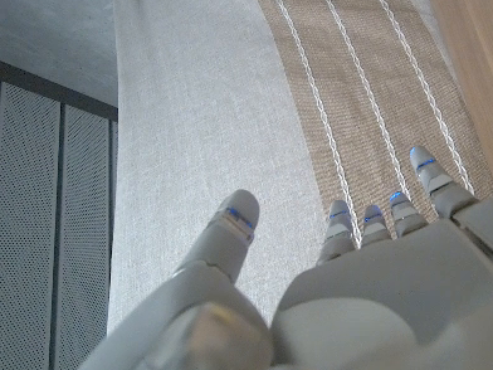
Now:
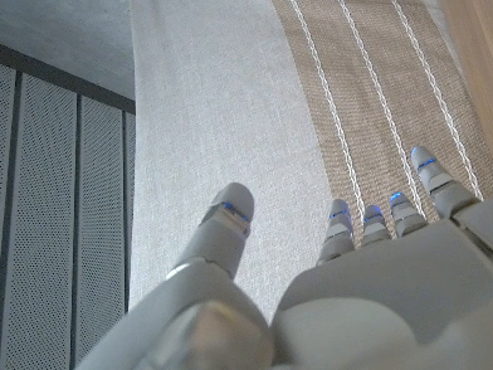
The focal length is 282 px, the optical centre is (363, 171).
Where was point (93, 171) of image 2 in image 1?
[76, 183]
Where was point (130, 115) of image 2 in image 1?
[115, 124]
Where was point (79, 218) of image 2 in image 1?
[61, 232]
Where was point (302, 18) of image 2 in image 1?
[292, 24]
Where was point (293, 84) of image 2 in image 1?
[283, 92]
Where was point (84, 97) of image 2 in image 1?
[69, 106]
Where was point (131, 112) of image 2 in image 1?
[116, 122]
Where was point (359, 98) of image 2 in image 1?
[350, 106]
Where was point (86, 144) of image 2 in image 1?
[69, 154]
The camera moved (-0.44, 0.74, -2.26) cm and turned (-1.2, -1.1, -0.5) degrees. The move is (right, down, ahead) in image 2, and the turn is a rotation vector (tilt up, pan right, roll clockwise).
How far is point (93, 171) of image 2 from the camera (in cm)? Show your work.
Same point in image 1: (76, 183)
Lens distortion: small
Without the rotation = (76, 183) rotated by (1.2, 1.1, 0.5) degrees = (87, 174)
Disparity in x = 87 - 93 = -6 px, too small to triangulate
Estimated depth ≈ 123.4 cm
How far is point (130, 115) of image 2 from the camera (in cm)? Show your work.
Same point in image 1: (115, 124)
Lens distortion: small
Without the rotation = (115, 124) rotated by (1.2, 1.1, 0.5) degrees = (124, 117)
Disparity in x = 124 - 130 = -6 px, too small to triangulate
Estimated depth ≈ 146.3 cm
